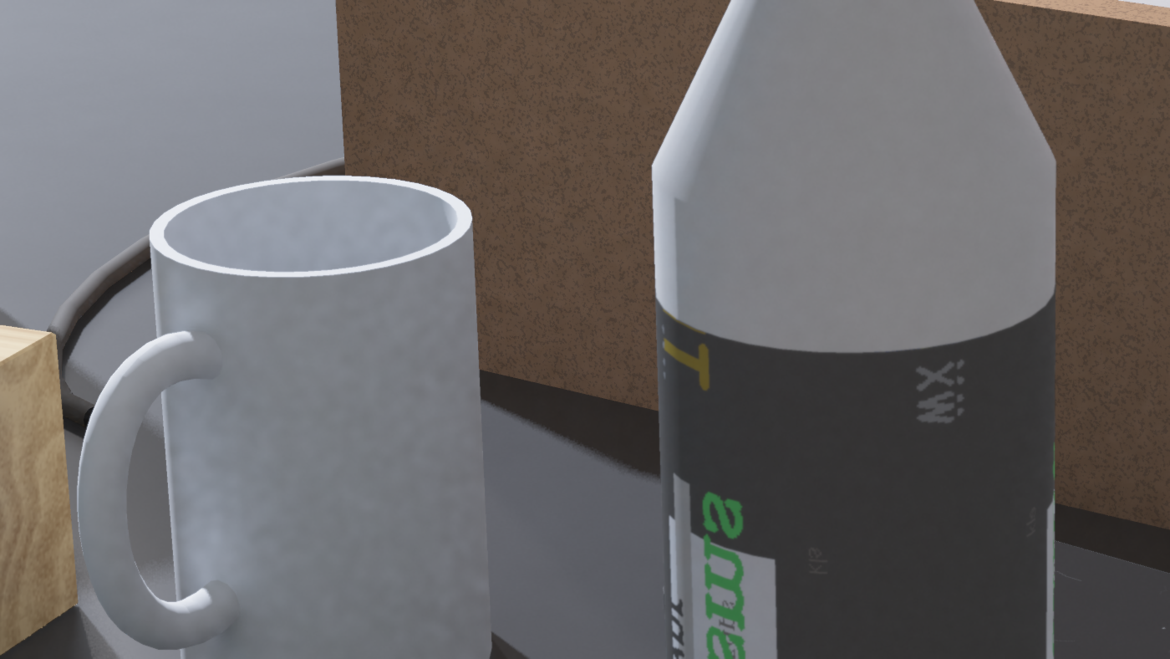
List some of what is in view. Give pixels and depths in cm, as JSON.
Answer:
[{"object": "mug", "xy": [304, 429], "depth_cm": 82.1}]

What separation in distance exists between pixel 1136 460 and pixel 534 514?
14.2 cm

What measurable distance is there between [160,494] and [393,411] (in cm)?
15.7

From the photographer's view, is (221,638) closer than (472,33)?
Yes

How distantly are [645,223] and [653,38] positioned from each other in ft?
0.159

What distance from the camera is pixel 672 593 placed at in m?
0.702

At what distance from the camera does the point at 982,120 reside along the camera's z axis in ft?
2.173

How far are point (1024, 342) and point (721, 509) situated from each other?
0.192 ft

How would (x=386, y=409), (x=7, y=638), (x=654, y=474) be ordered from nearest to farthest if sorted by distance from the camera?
(x=386, y=409) → (x=7, y=638) → (x=654, y=474)

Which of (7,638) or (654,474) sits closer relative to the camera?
(7,638)

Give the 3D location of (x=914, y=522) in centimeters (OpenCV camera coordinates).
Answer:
(5.5, 3.2, 67.1)

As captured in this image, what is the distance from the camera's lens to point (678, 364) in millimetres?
681

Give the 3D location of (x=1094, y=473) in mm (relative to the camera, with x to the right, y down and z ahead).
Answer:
(119, 34, 933)

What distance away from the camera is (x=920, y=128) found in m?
0.656

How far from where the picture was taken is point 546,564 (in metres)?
0.917

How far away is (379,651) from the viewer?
83.9 centimetres

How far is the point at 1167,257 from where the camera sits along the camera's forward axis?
90.3 centimetres

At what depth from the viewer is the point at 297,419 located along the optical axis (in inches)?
32.28
